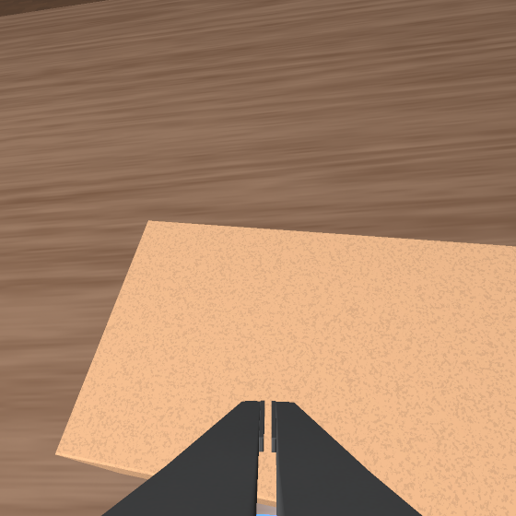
The forward distance from the fingertips along the gripper's pointing direction to the spot at (x=146, y=110) is 258 mm.
The gap from the gripper tips to the box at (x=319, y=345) is around 46 mm.
Right now, the spot at (x=402, y=310) is 71 mm from the gripper tips.
The spot at (x=360, y=155) sits 211 mm from the gripper's fingertips.
From the hand camera's perspective, the spot at (x=146, y=110) is offset from the gripper centerline by 100 mm up.
